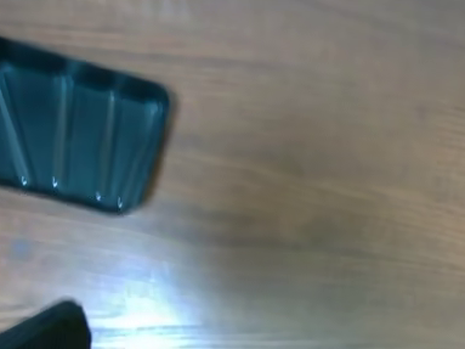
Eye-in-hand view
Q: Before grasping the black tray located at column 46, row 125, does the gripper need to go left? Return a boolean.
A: true
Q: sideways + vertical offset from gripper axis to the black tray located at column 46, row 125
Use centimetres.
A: left 23.3 centimetres and down 4.2 centimetres
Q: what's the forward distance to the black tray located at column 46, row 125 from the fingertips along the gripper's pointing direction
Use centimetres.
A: 29.9 centimetres
